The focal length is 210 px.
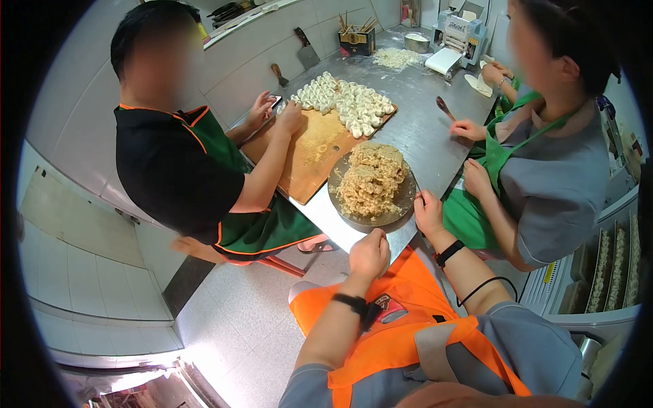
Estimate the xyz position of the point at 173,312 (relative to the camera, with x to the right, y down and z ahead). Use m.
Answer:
(-1.211, 0.756, 1.077)

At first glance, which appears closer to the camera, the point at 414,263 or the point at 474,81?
the point at 414,263

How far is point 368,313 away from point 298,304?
11.96 inches

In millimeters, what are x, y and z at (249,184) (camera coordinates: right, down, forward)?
(-191, -61, 437)

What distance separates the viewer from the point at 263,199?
0.49 m

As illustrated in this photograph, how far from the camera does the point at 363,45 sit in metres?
0.76

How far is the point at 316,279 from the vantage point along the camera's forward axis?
1120 millimetres

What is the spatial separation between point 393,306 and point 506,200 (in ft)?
1.27

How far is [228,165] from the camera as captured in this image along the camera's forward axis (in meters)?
0.44

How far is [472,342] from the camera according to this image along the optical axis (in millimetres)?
189

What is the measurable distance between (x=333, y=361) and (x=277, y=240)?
0.40 metres

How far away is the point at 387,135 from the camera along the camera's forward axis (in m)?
0.63

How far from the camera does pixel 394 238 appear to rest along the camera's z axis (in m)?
0.51

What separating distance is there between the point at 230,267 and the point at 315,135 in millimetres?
1034

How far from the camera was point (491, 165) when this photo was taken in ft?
1.36

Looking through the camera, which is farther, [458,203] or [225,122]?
[225,122]

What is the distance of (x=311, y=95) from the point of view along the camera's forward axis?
683mm

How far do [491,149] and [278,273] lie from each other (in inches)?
45.51

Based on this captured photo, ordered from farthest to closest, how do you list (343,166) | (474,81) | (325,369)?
(474,81) → (343,166) → (325,369)

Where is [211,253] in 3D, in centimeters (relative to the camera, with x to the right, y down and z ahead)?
(-76.4, 26.3, 111.3)

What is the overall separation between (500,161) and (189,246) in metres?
1.25

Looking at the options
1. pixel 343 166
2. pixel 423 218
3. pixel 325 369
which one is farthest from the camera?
pixel 343 166
